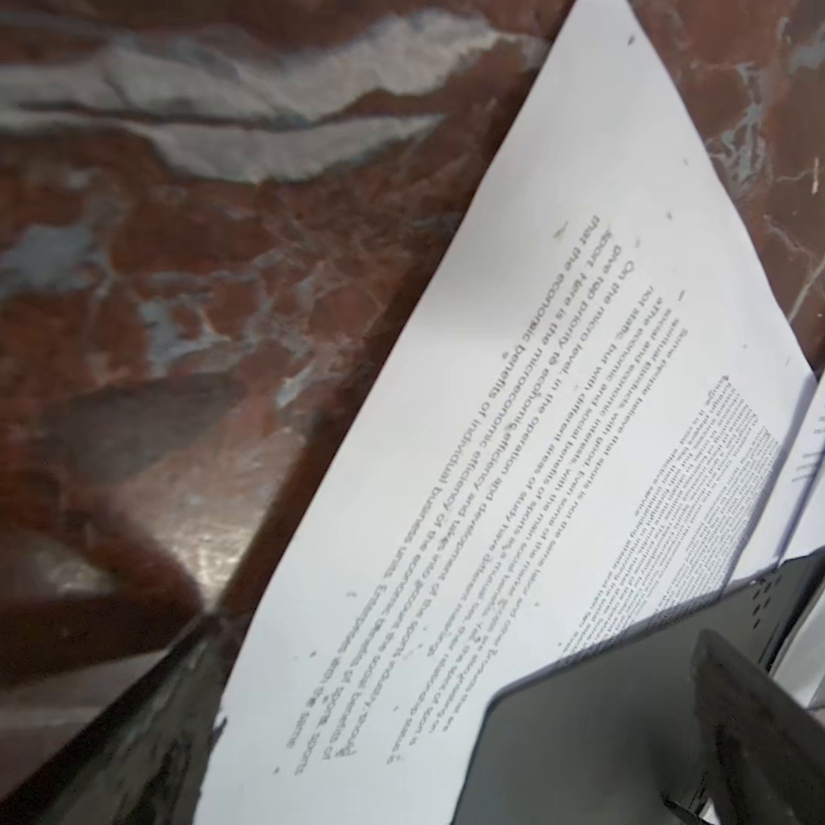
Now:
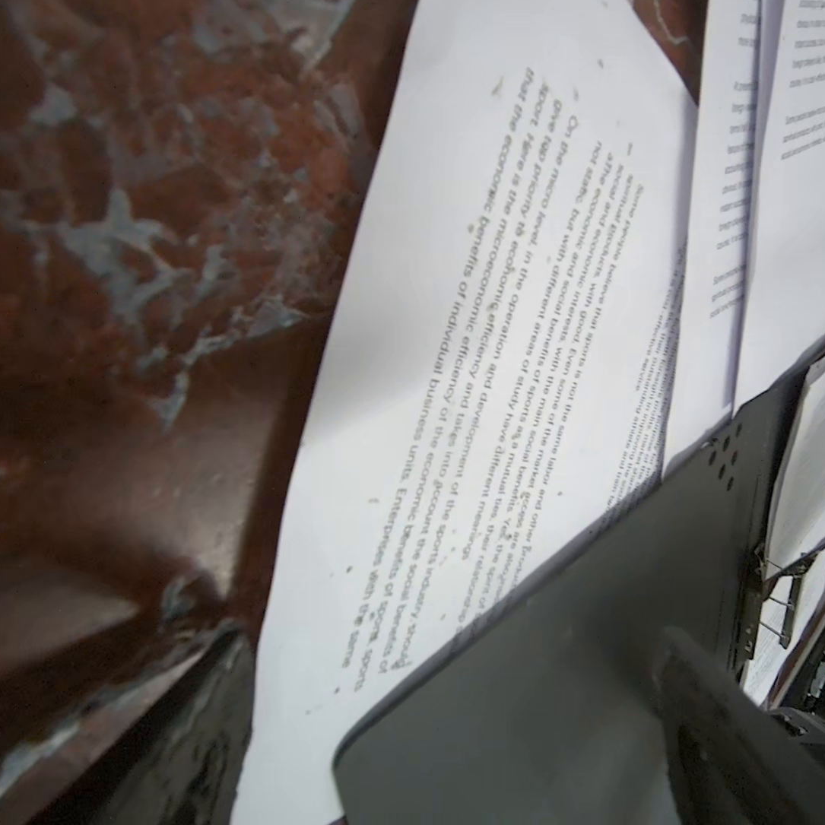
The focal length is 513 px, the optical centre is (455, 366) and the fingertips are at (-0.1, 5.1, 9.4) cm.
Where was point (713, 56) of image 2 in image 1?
out of view
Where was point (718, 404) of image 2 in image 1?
[770, 553]
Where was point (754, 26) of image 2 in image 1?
out of view
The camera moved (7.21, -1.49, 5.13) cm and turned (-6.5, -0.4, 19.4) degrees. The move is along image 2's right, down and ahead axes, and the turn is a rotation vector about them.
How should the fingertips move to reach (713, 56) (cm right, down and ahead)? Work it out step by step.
Match in image 1: out of view, so can't triangulate
Depth by eye ~ 16.2 cm
Right of the camera ~ 8.2 cm
Down from the camera ~ -9.2 cm
Offset = (right, down, depth) - fingertips = (8.2, -9.2, 16.2) - (-0.1, 5.1, 9.4) = (8.3, -14.3, 6.8) cm
Between the fingers? no
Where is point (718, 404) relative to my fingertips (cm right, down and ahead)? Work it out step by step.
Match in image 1: (770, 553)
Lens distortion: small
Corrected for the turn = (770, 553) rotated by (6.5, 0.4, -19.4) degrees = (802, 379)
Shift in x = 802 - 718 = 84 px
Pixels from centre = 802 - 455 = 347 px
Depth = (focal length * move right - pixels from centre * move ahead) / shift = (513 * 7.21 - 347 * 5.13) / 84 = (3698.73 - 1780.11) / 84 = 1918.62 / 84 = 22.8 cm
Right of the camera = (x - centre x) * depth / focal length = (718 - 455) * 22.8 / 513 = 11.7 cm
Down from the camera = (y - centre y) * depth / focal length = (404 - 366) * 22.8 / 513 = 1.7 cm
Offset = (right, down, depth) - fingertips = (11.7, 1.7, 22.8) - (-0.1, 5.1, 9.4) = (11.8, -3.4, 13.4) cm
Between the fingers? no
